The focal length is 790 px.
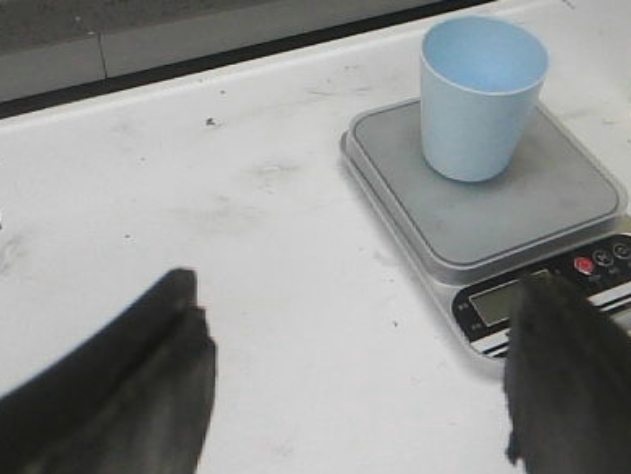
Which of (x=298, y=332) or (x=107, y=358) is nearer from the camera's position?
(x=107, y=358)

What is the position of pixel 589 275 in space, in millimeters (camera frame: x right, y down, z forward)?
(162, 23, 465)

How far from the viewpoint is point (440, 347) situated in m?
0.458

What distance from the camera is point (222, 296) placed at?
0.482 metres

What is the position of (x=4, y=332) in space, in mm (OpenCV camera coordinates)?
(-172, 51, 465)

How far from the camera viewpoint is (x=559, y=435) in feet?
0.327

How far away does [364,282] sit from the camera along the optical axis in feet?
1.603

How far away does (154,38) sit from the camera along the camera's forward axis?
0.590m

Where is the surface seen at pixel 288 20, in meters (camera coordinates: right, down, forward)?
(-0.022, -0.175, 0.629)

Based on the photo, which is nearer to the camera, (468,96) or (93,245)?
(468,96)

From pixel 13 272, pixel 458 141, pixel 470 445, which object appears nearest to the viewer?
pixel 470 445

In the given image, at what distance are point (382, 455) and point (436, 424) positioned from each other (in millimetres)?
33

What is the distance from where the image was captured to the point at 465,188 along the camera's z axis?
489 mm

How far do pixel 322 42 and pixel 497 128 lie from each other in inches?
9.83

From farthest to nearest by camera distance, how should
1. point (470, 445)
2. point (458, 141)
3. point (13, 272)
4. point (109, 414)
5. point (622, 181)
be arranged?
point (622, 181)
point (13, 272)
point (458, 141)
point (470, 445)
point (109, 414)

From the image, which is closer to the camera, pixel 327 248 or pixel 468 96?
pixel 468 96

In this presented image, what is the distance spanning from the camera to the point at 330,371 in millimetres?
449

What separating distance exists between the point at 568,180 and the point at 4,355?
0.345m

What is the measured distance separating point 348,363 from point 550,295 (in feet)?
1.155

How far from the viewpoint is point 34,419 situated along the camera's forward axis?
7.9 centimetres

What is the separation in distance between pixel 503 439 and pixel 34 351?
25.6cm

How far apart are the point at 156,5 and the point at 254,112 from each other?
4.08 inches

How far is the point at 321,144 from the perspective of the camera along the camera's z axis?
1.871 feet
